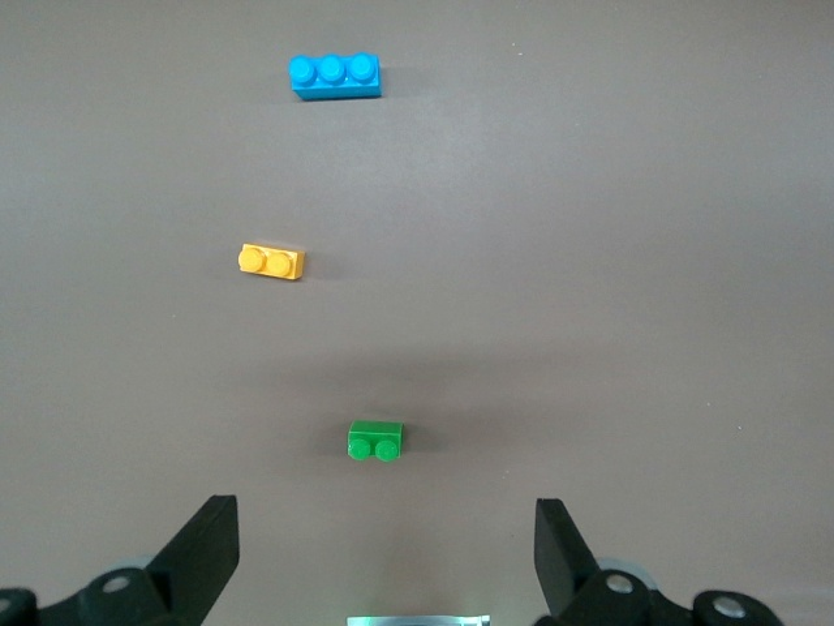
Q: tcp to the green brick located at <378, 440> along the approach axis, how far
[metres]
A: 0.425 m
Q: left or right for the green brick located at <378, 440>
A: left
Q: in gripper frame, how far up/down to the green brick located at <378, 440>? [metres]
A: down by 0.119 m
